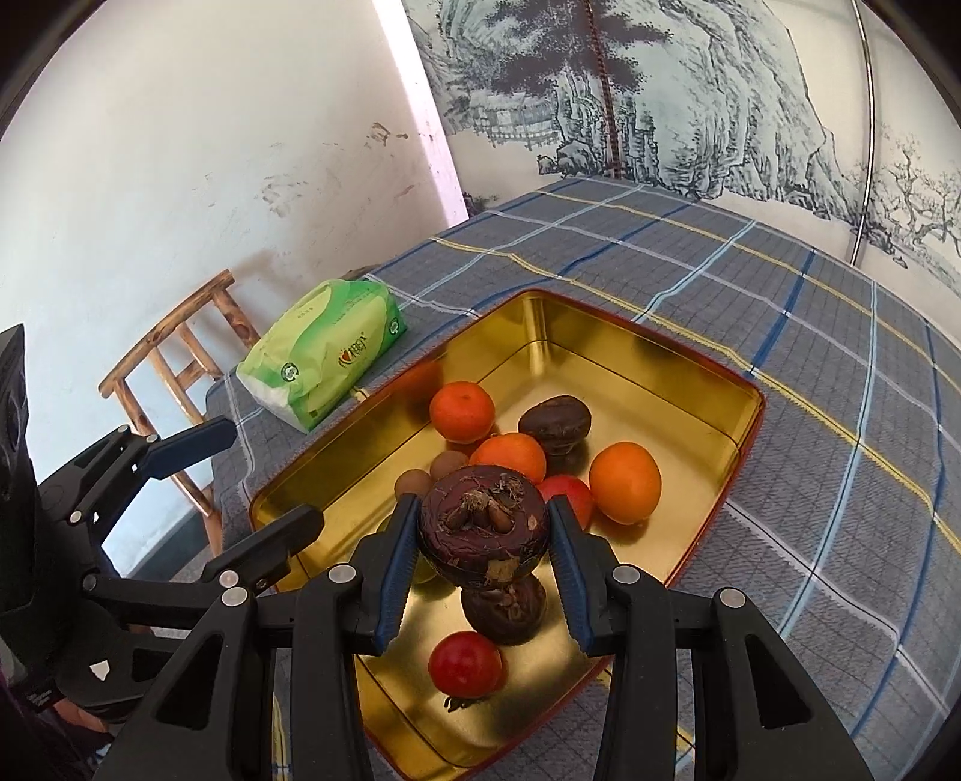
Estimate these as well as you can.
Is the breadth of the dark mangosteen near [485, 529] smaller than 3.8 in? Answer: Yes
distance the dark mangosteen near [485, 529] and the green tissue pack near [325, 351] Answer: ~21.3 cm
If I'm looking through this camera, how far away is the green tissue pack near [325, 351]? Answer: Around 26.3 cm.
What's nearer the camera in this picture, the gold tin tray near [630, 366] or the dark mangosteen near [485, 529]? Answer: The dark mangosteen, by the look of it.
